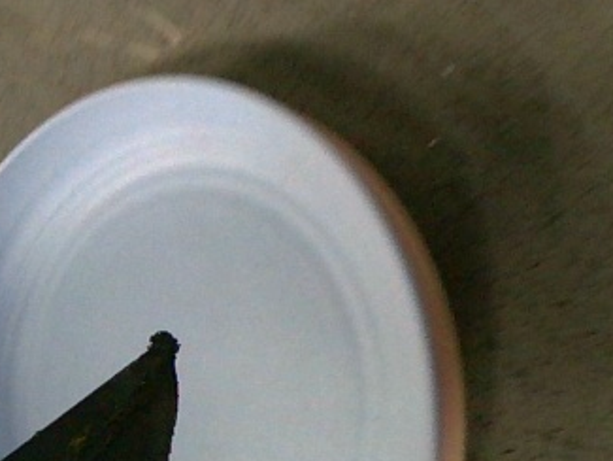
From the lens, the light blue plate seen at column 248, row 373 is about 26.6 cm away.
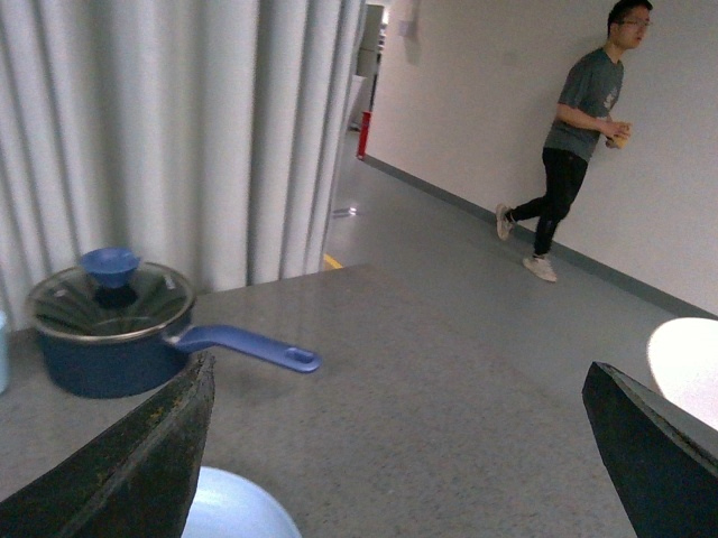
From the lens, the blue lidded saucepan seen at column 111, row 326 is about 46.7 cm away.
